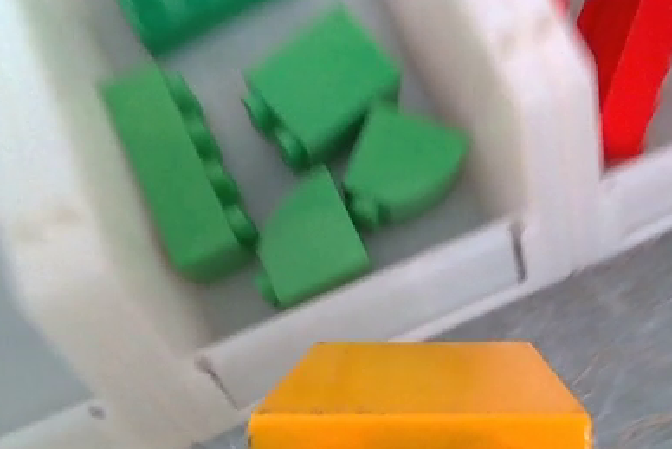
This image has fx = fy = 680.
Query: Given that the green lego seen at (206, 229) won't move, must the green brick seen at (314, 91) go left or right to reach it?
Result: Left
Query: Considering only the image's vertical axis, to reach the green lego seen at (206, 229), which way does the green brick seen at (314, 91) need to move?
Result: Down
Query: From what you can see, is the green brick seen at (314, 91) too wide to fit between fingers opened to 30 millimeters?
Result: Yes
